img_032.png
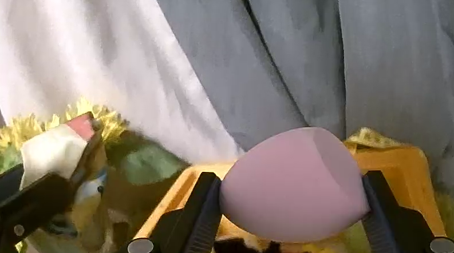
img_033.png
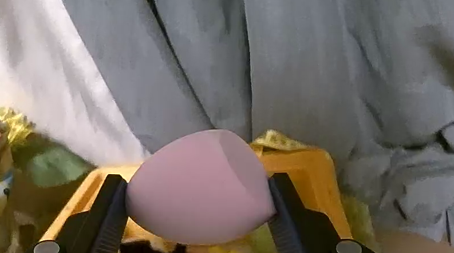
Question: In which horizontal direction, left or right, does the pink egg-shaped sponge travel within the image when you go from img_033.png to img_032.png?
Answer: Right.

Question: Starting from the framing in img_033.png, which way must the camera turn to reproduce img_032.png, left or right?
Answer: Left.

